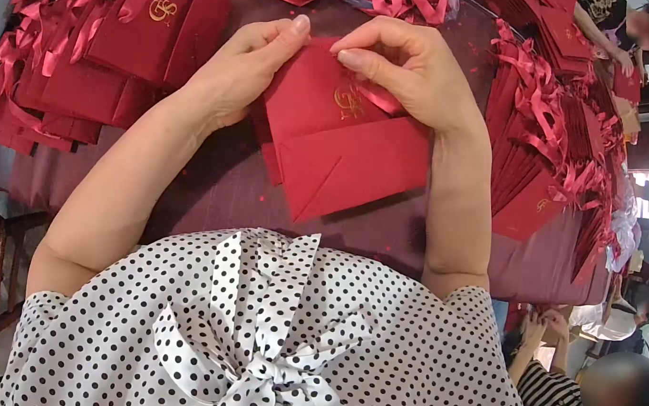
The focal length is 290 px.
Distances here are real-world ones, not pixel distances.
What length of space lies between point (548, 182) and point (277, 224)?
0.376 m

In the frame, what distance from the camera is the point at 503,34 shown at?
40.1 cm

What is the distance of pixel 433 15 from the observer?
316mm

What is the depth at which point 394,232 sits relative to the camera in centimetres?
35.1

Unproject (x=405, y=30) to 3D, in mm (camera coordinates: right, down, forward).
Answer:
(60, -121, 175)

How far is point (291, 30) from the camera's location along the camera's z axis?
7.41 inches

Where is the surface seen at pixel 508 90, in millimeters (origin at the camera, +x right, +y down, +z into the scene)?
(286, -171, 357)

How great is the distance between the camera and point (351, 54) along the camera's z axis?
193mm

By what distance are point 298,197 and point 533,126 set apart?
1.257 feet

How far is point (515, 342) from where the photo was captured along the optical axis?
748 millimetres

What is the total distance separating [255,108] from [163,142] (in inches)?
3.07

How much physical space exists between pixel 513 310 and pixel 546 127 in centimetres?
74.1

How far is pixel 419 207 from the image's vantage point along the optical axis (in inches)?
14.41

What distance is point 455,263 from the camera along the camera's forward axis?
0.298 metres

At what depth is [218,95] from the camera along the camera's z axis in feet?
0.603

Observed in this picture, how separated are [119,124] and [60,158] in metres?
0.102

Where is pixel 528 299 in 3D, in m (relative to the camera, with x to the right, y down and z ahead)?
(0.441, 0.198, 0.485)
